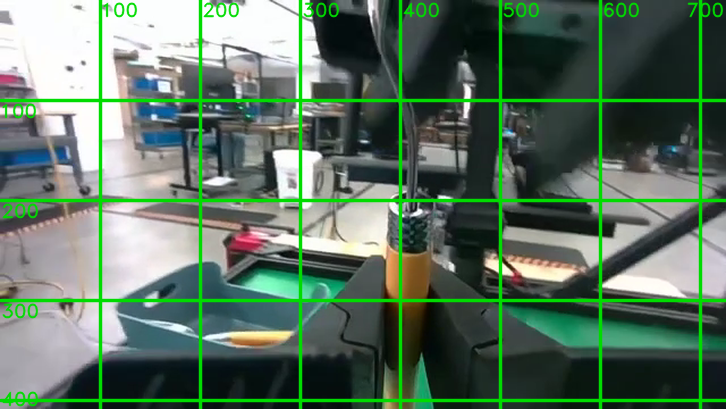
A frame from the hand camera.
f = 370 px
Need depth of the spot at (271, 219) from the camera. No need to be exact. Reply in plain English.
Its depth is about 3.6 meters.
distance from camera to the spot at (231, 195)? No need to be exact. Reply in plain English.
Depth: 4.2 meters.
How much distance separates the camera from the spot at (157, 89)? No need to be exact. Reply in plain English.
About 5.0 meters from the camera.
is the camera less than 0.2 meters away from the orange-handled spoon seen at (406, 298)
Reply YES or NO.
YES
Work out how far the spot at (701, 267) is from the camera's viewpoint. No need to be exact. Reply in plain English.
The depth is 2.8 meters.
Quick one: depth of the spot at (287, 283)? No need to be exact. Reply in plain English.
It's roughly 0.6 meters from the lens.
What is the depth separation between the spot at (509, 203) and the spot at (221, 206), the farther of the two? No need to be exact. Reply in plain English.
The spot at (221, 206) sits 3.0 meters further back.
